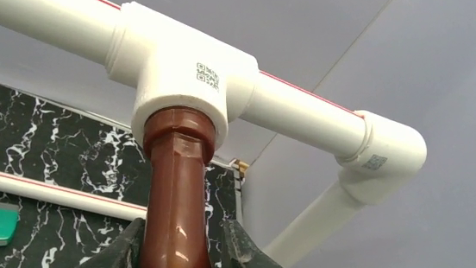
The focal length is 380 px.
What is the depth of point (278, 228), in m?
0.608
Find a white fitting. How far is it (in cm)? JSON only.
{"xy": [181, 81], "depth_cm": 13.5}
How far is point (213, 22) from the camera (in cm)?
58.1
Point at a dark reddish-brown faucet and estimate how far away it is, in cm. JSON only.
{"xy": [165, 263], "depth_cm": 9.6}
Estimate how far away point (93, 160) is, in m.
0.611
